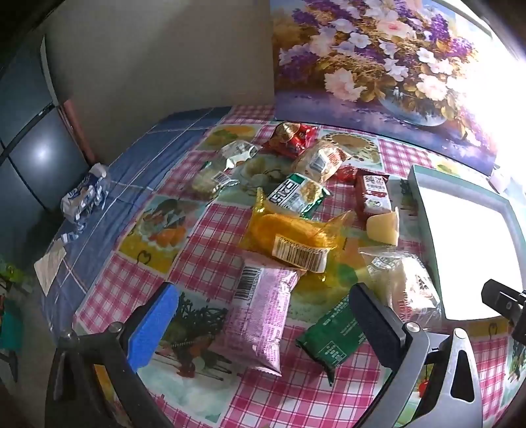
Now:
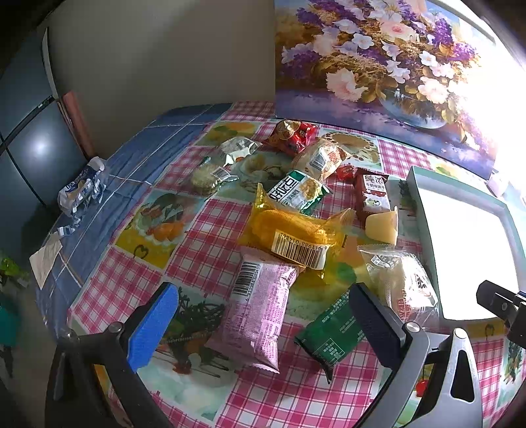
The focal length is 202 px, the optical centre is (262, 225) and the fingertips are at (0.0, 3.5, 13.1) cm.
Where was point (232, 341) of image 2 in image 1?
[234, 345]
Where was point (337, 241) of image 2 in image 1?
[337, 244]
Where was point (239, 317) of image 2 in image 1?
[241, 321]
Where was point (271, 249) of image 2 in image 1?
[272, 253]
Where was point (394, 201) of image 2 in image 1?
[395, 201]
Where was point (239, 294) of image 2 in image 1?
[241, 298]
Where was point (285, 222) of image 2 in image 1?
[285, 226]
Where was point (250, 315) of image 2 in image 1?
[252, 319]
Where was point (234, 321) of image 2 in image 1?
[236, 325]
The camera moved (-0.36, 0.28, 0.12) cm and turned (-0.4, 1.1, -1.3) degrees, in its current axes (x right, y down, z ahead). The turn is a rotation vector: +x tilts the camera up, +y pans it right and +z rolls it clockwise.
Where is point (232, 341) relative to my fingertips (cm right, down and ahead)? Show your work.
Same point in image 1: (234, 345)
Lens distortion: too large to triangulate
Estimated depth ≈ 13.8 cm
Right of the camera ≈ -2.3 cm
Down from the camera ≈ 9.0 cm
From the fingertips = (right, down, depth) - fingertips = (-2.3, 9.0, 13.8) - (0.0, 3.5, 13.1) = (-2.3, 5.5, 0.7) cm
Would the fingertips close on that exact spot? no
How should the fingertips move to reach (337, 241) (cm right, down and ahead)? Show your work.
Same point in image 1: (337, 244)
Lens distortion: small
Without the rotation = (337, 244) rotated by (0.4, -1.1, 1.3) degrees = (332, 244)
Parallax in x = 332 - 337 = -5 px, too small to triangulate
Estimated depth ≈ 17.8 cm
Right of the camera ≈ 7.0 cm
Down from the camera ≈ 1.4 cm
From the fingertips = (right, down, depth) - fingertips = (7.0, 1.4, 17.8) - (0.0, 3.5, 13.1) = (7.0, -2.1, 4.7) cm
Would the fingertips close on that exact spot? no
